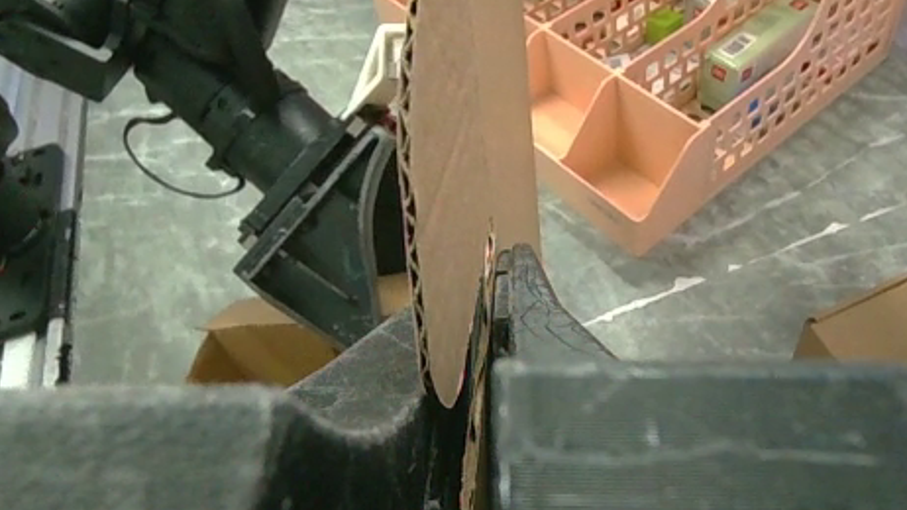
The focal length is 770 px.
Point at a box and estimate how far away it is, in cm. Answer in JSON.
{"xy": [756, 48], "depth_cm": 61.2}
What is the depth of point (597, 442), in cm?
3.2
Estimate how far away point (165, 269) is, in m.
0.585
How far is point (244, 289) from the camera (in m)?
0.565
